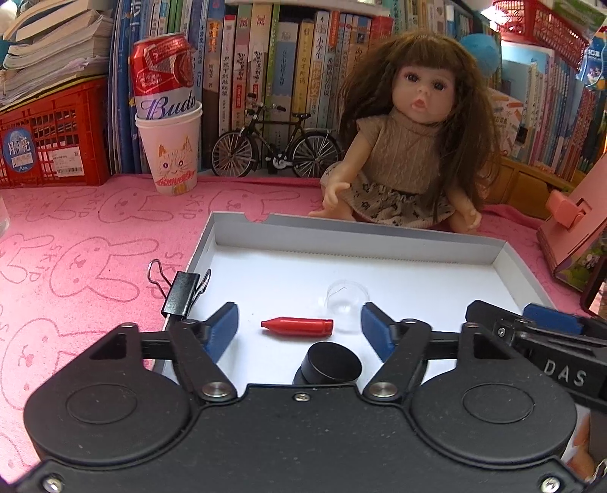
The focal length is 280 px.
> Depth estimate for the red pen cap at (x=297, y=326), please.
Looks like 17.3 cm.
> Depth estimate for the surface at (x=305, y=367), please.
Looks like 14.7 cm.
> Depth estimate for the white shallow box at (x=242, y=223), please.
Looks like 23.3 cm.
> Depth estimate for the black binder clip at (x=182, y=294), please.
Looks like 15.1 cm.
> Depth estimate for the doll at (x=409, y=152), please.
Looks like 28.0 cm.
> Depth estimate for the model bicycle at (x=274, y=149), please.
Looks like 36.0 cm.
